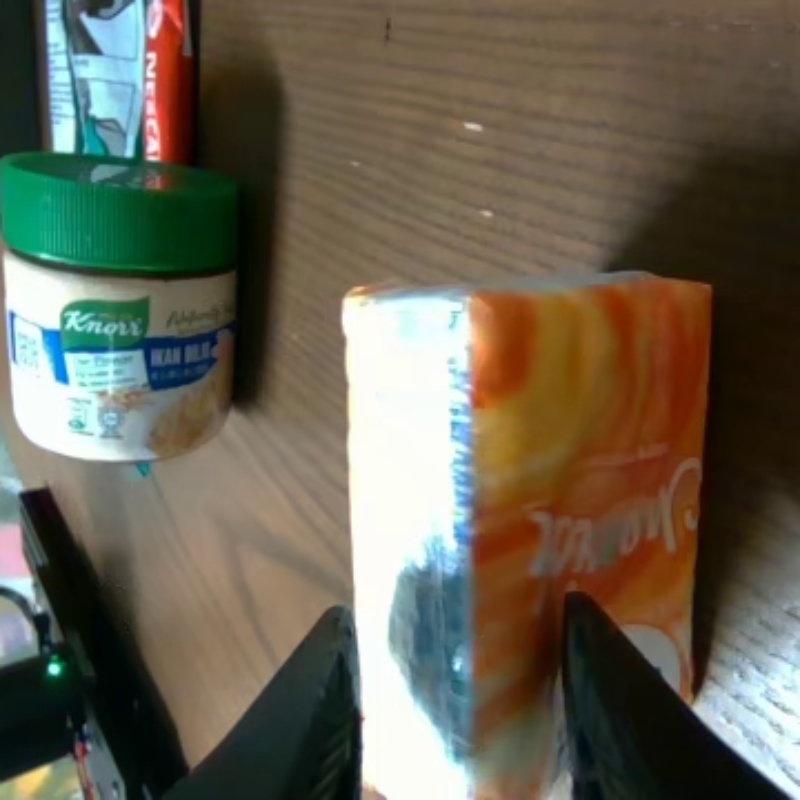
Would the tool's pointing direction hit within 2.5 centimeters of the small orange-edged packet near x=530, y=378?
No

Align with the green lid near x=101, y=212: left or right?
Left

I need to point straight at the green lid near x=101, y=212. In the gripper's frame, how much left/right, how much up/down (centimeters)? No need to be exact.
Left 9 centimeters, then up 4 centimeters

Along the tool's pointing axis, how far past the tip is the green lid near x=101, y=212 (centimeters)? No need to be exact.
About 12 centimeters

